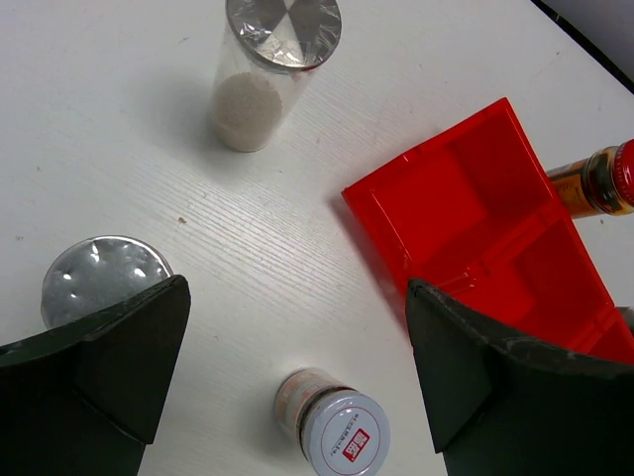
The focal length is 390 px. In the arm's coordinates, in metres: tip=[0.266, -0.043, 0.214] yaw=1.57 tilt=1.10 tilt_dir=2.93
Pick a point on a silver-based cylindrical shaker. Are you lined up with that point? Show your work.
Silver-based cylindrical shaker: at (278, 40)
Where the gripper would land if lowered straight down: (217, 298)
Offset right in the picture ~ 0.005 m
Offset up in the picture ~ 0.140 m
Picture right, in the arm's axes = (cos(yaw), sin(yaw)) = (cos(1.57), sin(1.57)) = (0.001, 1.000)
Picture up, in the arm's axes = (-sin(yaw), cos(yaw)) = (-1.000, 0.001)
Move = offset right * picture right + offset up * picture up = 0.005 * (0.001, 1.000) + 0.140 * (-1.000, 0.001) = (-0.140, 0.005) m
New position = tip + move = (0.266, -0.043) + (-0.140, 0.005) = (0.126, -0.038) m
Distance to move = sqrt((-0.140)**2 + 0.005**2) = 0.140 m
Lined up (within 0.02 m)? 0.140 >= 0.02, so no
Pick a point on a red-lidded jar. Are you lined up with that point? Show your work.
Red-lidded jar: at (592, 185)
Where the gripper would land if lowered straight down: (217, 298)
Offset right in the picture ~ 0.323 m
Offset up in the picture ~ 0.105 m
Picture right, in the arm's axes = (cos(yaw), sin(yaw)) = (cos(1.57), sin(1.57)) = (0.001, 1.000)
Picture up, in the arm's axes = (-sin(yaw), cos(yaw)) = (-1.000, 0.001)
Move = offset right * picture right + offset up * picture up = 0.323 * (0.001, 1.000) + 0.105 * (-1.000, 0.001) = (-0.105, 0.323) m
New position = tip + move = (0.266, -0.043) + (-0.105, 0.323) = (0.161, 0.280) m
Distance to move = sqrt((-0.105)**2 + 0.323**2) = 0.340 m
Lined up (within 0.02 m)? 0.340 >= 0.02, so no
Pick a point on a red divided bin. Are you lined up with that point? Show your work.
Red divided bin: at (463, 213)
Where the gripper would land if lowered straight down: (217, 298)
Offset right in the picture ~ 0.262 m
Offset up in the picture ~ 0.096 m
Picture right, in the arm's axes = (cos(yaw), sin(yaw)) = (cos(1.57), sin(1.57)) = (0.001, 1.000)
Picture up, in the arm's axes = (-sin(yaw), cos(yaw)) = (-1.000, 0.001)
Move = offset right * picture right + offset up * picture up = 0.262 * (0.001, 1.000) + 0.096 * (-1.000, 0.001) = (-0.096, 0.262) m
New position = tip + move = (0.266, -0.043) + (-0.096, 0.262) = (0.170, 0.219) m
Distance to move = sqrt((-0.096)**2 + 0.262**2) = 0.279 m
Lined up (within 0.02 m)? 0.279 >= 0.02, so no
